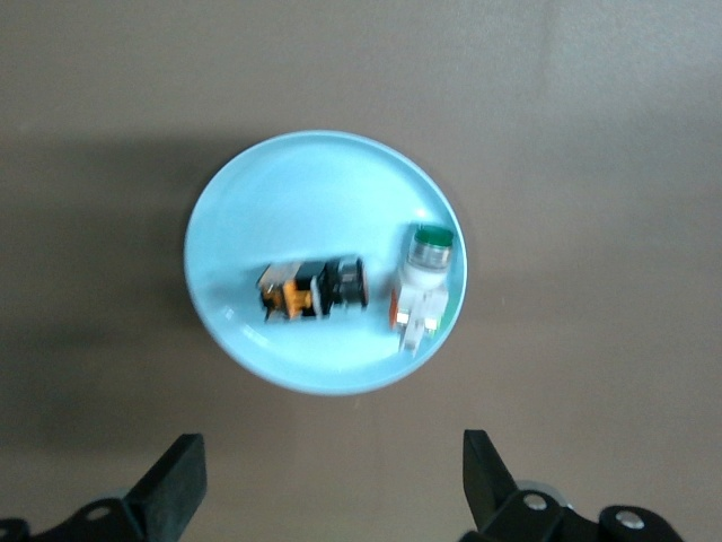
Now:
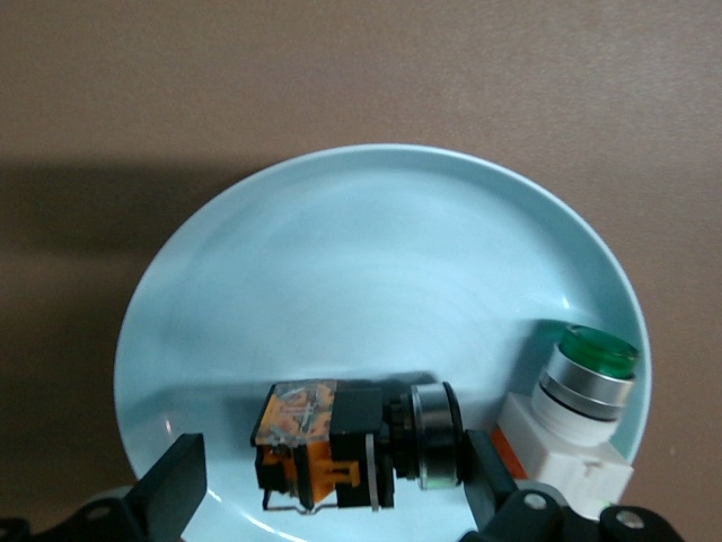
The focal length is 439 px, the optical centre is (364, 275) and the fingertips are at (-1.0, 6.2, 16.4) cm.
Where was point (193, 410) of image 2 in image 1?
[225, 277]
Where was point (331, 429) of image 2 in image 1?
[294, 276]
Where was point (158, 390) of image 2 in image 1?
[207, 267]
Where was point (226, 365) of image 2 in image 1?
[241, 252]
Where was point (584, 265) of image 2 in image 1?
[426, 193]
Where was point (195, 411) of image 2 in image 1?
[227, 278]
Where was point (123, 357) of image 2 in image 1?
[188, 248]
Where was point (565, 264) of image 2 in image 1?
[420, 194]
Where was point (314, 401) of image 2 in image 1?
[290, 268]
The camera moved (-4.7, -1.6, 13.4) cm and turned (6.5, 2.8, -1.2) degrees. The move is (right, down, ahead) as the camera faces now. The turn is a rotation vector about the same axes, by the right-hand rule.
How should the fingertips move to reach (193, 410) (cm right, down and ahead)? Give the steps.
Same point in image 1: (225, 277)
Lens distortion: small
Corrected for the turn = (225, 277) rotated by (-6.5, -2.8, 1.2) degrees = (199, 324)
Disparity in y = 324 - 410 = -86 px
Pixels from centre = 324 - 275 = 49 px
Depth = (focal length × move down - pixels from centre × move ahead) / disparity = (439 × (-1.6) - 49 × 13.4) / (-86) = (-702.4 - 656.6) / (-86) = -1359 / (-86) = 15.8 cm
Right of the camera = (x - centre x) × depth / focal length = (193 - 364) × 15.8 / 439 = -6.2 cm
Down from the camera = (y - centre y) × depth / focal length = (410 - 275) × 15.8 / 439 = 4.9 cm
Offset = (right, down, depth) - fingertips = (-6.2, 4.9, 15.8) - (-1.0, 6.2, 16.4) = (-5.2, -1.3, -0.6) cm
Between the fingers? no
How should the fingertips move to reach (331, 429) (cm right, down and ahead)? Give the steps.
Same point in image 1: (294, 276)
Lens distortion: small
Corrected for the turn = (294, 276) rotated by (-6.5, -2.8, 1.2) degrees = (271, 325)
Disparity in y = 325 - 429 = -104 px
Pixels from centre = 325 - 275 = 50 px
Depth = (focal length × move down - pixels from centre × move ahead) / disparity = (439 × (-1.6) - 50 × 13.4) / (-104) = (-702.4 - 670) / (-104) = -1372.4 / (-104) = 13.2 cm
Right of the camera = (x - centre x) × depth / focal length = (331 - 364) × 13.2 / 439 = -1.0 cm
Down from the camera = (y - centre y) × depth / focal length = (429 - 275) × 13.2 / 439 = 4.6 cm
Offset = (right, down, depth) - fingertips = (-1.0, 4.6, 13.2) - (-1.0, 6.2, 16.4) = (0.0, -1.6, -3.2) cm
Between the fingers? no
